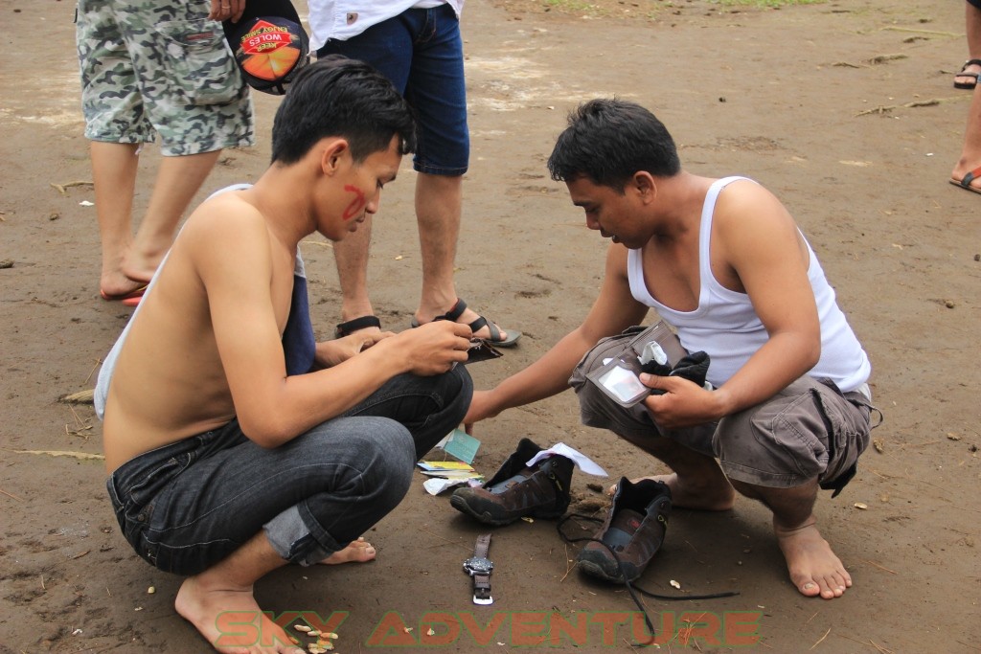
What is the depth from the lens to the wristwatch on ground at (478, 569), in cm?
254.7
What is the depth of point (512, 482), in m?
2.814
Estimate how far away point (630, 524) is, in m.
2.635
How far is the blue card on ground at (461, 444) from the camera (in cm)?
294.1
